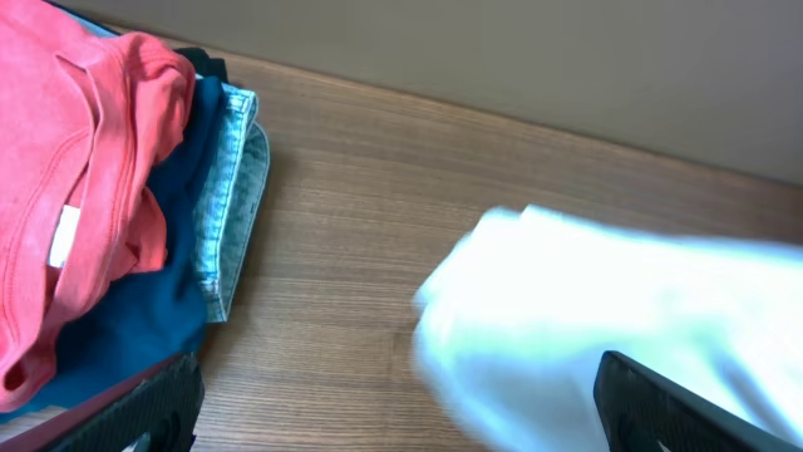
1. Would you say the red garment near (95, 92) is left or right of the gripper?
left
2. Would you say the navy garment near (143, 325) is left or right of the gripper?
left
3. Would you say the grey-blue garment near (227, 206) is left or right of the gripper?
left
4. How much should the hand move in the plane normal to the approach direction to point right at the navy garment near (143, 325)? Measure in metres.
0.169 m left, then 0.103 m down
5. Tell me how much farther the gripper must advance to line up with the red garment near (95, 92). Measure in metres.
approx. 0.172 m
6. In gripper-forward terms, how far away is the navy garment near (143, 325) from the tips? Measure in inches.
approx. 5.4 in
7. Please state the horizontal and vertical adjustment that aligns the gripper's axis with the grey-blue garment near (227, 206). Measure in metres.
0.133 m left, then 0.051 m down
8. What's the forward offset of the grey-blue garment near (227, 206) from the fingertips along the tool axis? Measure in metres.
approx. 0.215 m
